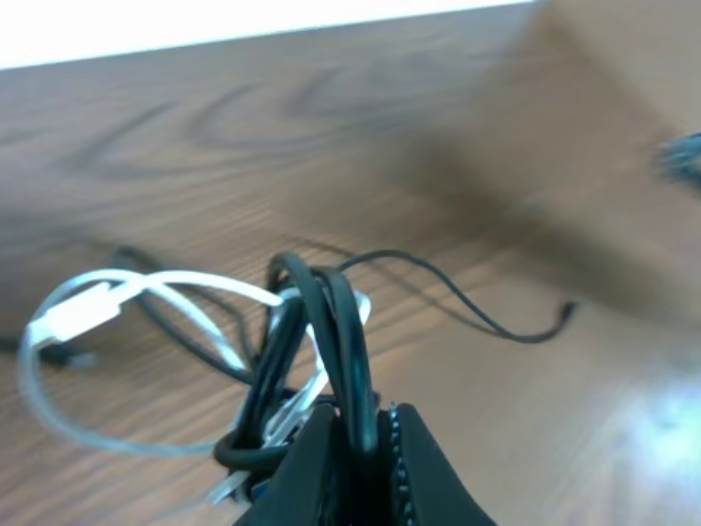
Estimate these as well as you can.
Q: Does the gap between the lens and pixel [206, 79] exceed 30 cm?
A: yep
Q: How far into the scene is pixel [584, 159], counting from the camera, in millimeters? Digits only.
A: 653
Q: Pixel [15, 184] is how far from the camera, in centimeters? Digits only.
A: 32.1
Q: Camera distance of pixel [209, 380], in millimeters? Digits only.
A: 307
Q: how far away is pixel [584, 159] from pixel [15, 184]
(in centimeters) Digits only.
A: 65.2
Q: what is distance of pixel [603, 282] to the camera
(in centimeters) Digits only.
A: 52.7
